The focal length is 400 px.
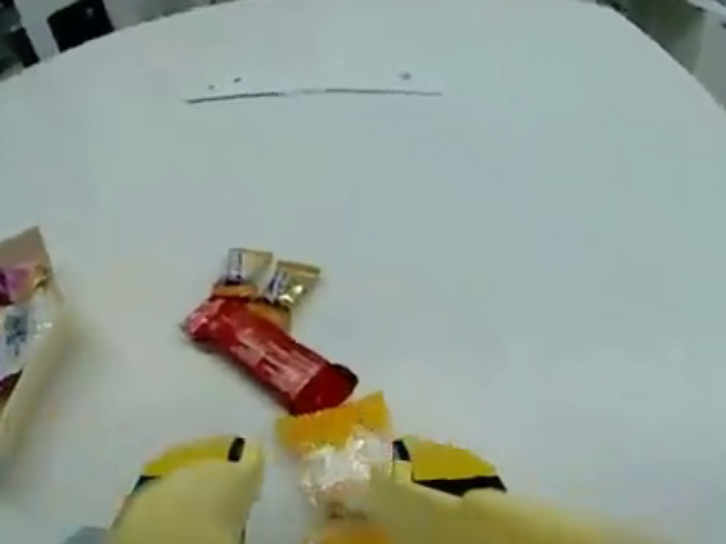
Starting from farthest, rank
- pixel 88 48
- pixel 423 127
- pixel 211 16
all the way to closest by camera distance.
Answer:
pixel 88 48 → pixel 211 16 → pixel 423 127

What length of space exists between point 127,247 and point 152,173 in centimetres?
9.5

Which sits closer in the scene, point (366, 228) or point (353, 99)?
point (366, 228)

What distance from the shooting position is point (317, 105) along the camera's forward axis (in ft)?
1.20

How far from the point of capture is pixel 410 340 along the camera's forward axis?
0.20 metres

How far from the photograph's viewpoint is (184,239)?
0.850ft

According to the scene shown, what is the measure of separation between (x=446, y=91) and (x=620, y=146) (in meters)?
0.18

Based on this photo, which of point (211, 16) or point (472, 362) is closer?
point (472, 362)

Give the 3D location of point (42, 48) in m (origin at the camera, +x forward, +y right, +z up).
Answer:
(1.991, -2.434, 1.757)

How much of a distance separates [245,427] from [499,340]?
133mm

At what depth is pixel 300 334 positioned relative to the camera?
206 mm

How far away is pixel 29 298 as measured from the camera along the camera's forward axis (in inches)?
8.51

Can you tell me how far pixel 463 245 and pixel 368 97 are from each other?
8.22 inches

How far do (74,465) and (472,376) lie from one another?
0.709 ft

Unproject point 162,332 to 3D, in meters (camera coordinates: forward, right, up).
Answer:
(0.211, -0.116, -0.036)

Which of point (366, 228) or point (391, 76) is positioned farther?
point (391, 76)

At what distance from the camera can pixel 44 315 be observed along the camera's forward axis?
0.671ft

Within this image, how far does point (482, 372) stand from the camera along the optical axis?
186 millimetres

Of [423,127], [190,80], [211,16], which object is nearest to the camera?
[423,127]

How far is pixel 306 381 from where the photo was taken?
0.18 meters

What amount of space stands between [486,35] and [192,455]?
23.41 inches

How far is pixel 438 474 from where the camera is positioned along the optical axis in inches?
3.54

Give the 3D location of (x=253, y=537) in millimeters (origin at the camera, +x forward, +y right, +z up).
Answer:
(141, -44, -116)
